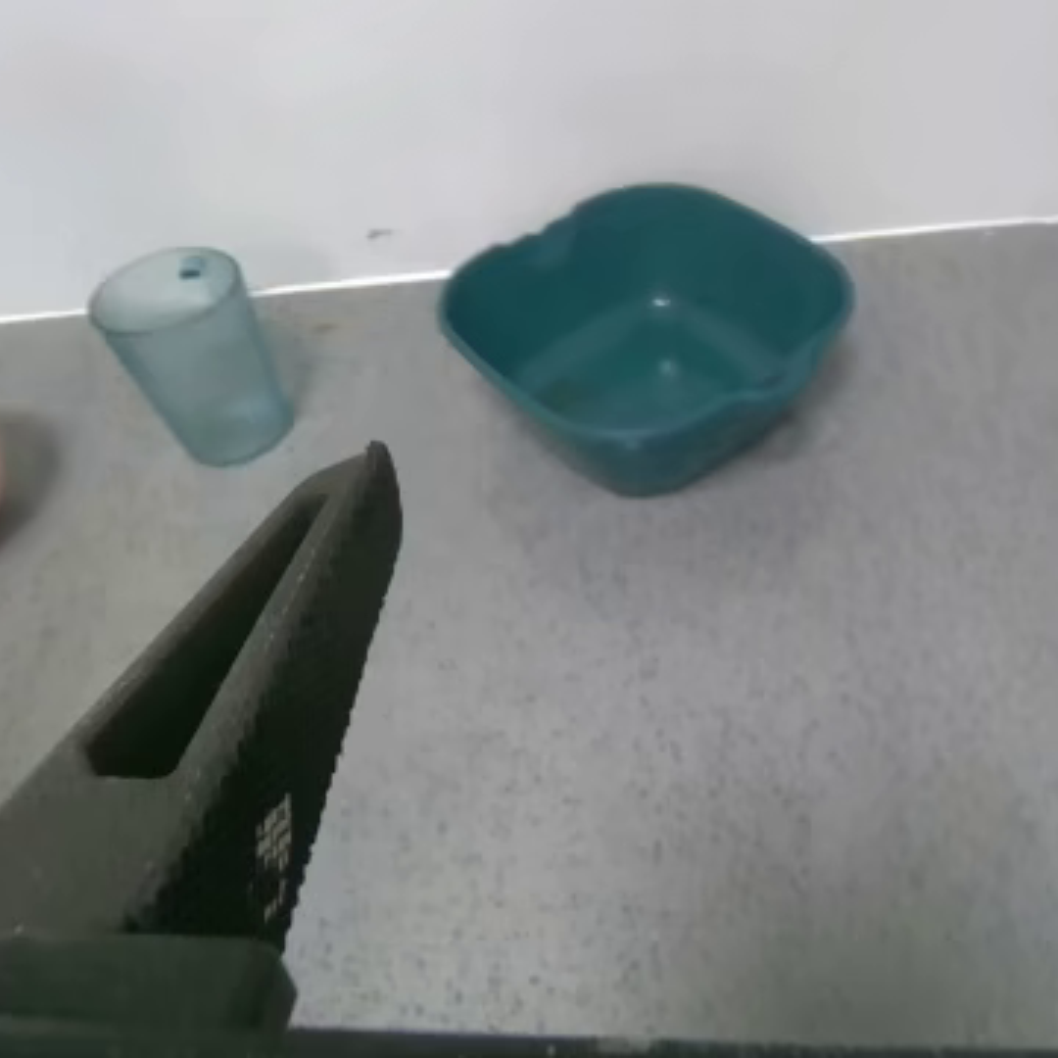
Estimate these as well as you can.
Not the length, the width: how wide is the cup located at (171, 283)? In inches, please.
Answer: 3 inches
how long is the thing, the cup located at (171, 283)
In inches, please.
Answer: 5 inches
How far into the scene is the cup located at (171, 283), counting from the camera? In inches, please.
Answer: 23 inches
